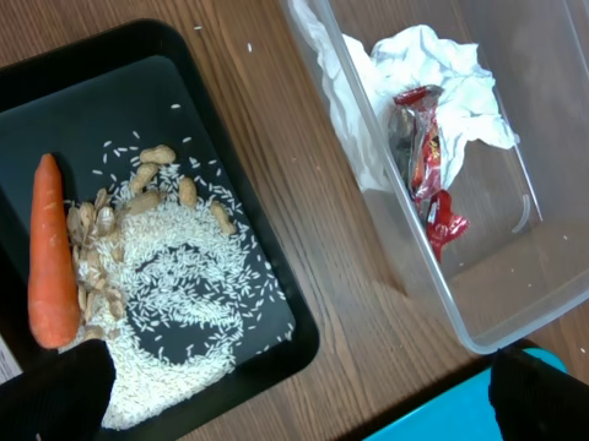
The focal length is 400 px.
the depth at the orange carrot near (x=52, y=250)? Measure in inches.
10.8
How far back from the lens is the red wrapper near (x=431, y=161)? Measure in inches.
11.7
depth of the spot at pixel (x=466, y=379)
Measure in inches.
14.9
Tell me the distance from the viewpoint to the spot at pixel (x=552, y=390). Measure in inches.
2.8
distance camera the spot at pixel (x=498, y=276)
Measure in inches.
14.9
